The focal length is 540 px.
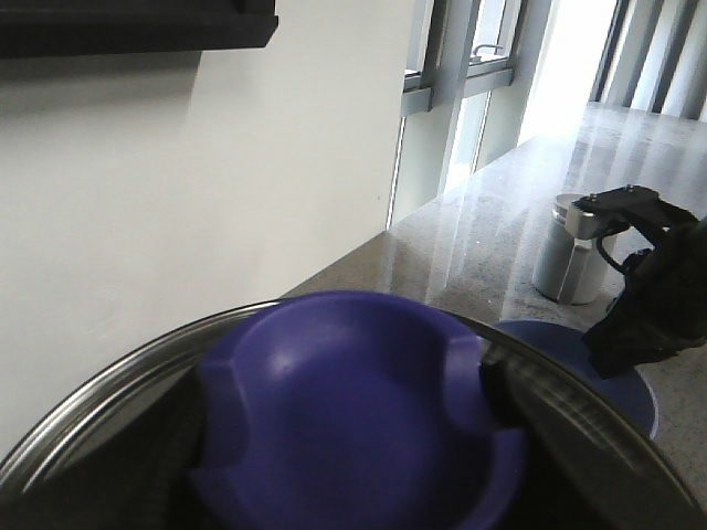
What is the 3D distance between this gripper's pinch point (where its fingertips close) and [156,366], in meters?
0.080

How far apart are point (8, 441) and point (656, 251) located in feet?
1.633

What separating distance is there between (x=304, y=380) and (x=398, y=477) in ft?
0.082

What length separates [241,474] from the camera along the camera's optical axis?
83mm

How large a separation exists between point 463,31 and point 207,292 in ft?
4.223

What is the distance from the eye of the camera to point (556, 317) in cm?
68.3

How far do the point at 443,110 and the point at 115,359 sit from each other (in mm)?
1385

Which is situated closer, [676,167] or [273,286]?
[273,286]

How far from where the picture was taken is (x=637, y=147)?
1.536m

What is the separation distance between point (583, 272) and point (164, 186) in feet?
1.673

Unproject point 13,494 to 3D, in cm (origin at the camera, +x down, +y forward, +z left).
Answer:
(2.9, 6.4, 4.0)

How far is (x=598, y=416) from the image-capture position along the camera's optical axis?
13.6cm

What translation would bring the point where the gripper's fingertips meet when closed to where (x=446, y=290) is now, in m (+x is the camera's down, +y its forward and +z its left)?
(0.030, 0.595, -0.121)

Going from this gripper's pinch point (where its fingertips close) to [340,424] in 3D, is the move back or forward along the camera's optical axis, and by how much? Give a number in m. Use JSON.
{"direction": "back", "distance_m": 0.018}

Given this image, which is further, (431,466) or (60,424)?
(60,424)

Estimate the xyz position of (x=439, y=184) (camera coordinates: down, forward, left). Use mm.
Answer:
(-187, 1758, -274)

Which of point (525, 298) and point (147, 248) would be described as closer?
point (147, 248)

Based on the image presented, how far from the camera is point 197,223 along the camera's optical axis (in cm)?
49.2

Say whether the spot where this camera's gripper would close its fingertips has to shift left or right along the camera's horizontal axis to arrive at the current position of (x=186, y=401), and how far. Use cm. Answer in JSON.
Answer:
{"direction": "left", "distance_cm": 2.9}

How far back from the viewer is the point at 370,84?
677mm

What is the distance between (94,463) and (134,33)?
301mm

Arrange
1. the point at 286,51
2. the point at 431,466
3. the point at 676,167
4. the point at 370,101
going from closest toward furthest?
1. the point at 431,466
2. the point at 286,51
3. the point at 370,101
4. the point at 676,167

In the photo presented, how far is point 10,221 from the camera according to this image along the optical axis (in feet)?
1.142

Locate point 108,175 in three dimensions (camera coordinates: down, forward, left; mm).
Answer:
(-49, 398, 178)

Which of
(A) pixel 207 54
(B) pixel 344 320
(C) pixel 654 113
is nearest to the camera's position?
(B) pixel 344 320

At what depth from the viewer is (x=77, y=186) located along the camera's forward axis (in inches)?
14.96

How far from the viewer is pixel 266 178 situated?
55.7 centimetres
